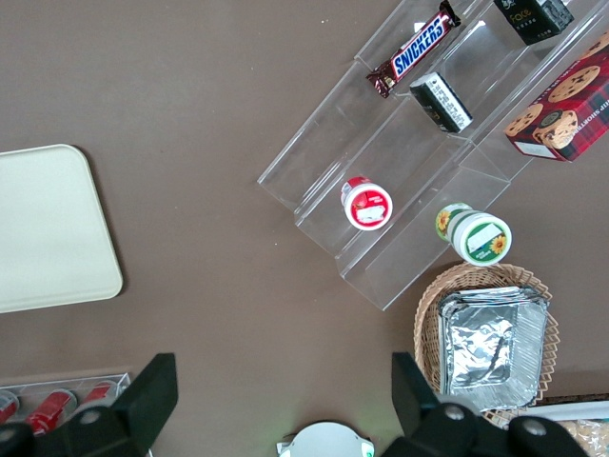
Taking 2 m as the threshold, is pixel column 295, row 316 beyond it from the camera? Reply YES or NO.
NO
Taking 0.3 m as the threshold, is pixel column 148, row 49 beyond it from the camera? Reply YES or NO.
YES
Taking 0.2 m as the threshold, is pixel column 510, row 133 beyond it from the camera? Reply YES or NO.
YES
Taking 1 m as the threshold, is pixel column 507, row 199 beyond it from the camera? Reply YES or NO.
NO
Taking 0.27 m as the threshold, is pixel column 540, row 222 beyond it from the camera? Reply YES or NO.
YES
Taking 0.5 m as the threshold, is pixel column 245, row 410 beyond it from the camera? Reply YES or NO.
YES
